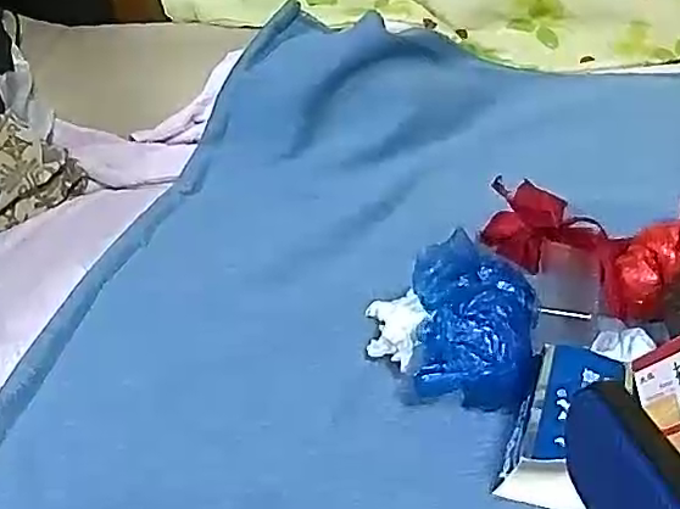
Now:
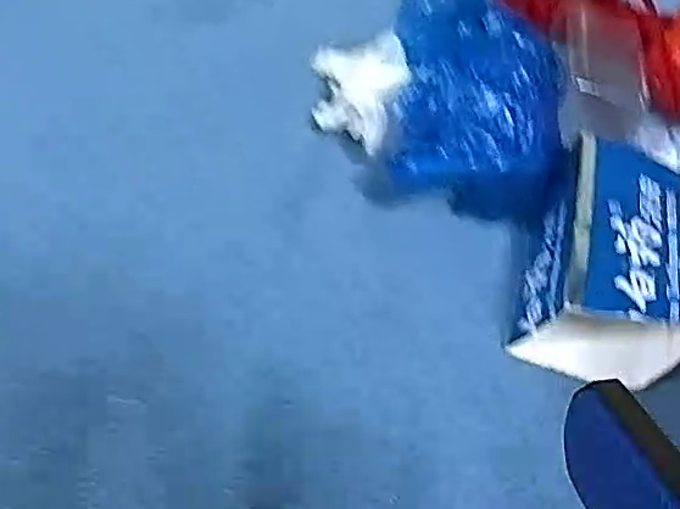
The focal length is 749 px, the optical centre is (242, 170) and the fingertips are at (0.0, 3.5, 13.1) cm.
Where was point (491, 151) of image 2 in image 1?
[478, 365]
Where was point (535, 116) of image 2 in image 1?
[508, 338]
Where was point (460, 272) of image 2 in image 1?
[464, 446]
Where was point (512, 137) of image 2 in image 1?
[492, 354]
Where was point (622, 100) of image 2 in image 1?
[583, 314]
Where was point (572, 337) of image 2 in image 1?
[531, 479]
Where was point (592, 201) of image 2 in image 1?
[546, 389]
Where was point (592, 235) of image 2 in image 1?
[543, 411]
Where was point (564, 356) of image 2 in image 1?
[529, 493]
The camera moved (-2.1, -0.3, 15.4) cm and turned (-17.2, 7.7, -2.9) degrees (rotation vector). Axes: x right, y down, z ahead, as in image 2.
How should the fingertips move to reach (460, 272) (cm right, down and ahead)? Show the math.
Same point in image 1: (464, 446)
Lens distortion: too large to triangulate
Estimated depth ~ 28.9 cm
Right of the camera ~ 8.7 cm
Down from the camera ~ 4.1 cm
Offset = (right, down, depth) - fingertips = (8.7, 4.1, 28.9) - (0.0, 3.5, 13.1) = (8.7, 0.6, 15.8) cm
Between the fingers? no
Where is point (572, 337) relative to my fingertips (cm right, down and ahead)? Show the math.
Same point in image 1: (531, 479)
Lens distortion: too large to triangulate
Estimated depth ~ 23.8 cm
Right of the camera ~ 11.5 cm
Down from the camera ~ 5.8 cm
Offset = (right, down, depth) - fingertips = (11.5, 5.8, 23.8) - (0.0, 3.5, 13.1) = (11.5, 2.3, 10.7) cm
Between the fingers? no
